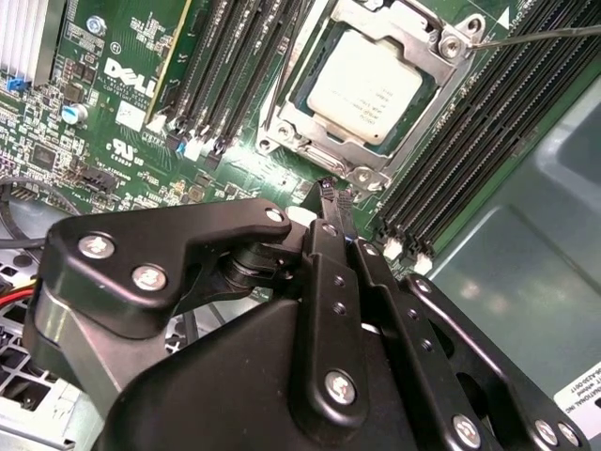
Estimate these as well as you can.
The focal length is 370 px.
The estimated distance from the cpu cover at column 319, row 155 to the spot at pixel column 516, row 94 is 9.7 cm.
How much farther the spot at pixel column 442, row 80 is than the spot at pixel column 64, row 311 from the camera: 9.8 cm.
The photo places the cpu cover at column 319, row 155 at a depth of 18.8 cm.
The spot at pixel column 362, row 313 appears at a camera distance of 11.0 cm.
Along the camera's viewing axis, the spot at pixel column 516, row 94 is 17.3 cm out.
A string stretched from the spot at pixel column 376, row 138 to the spot at pixel column 426, row 239 would measure 6.7 cm.
In this photo, of the spot at pixel column 376, row 138 and the spot at pixel column 426, row 239, the more distant one is the spot at pixel column 426, row 239.
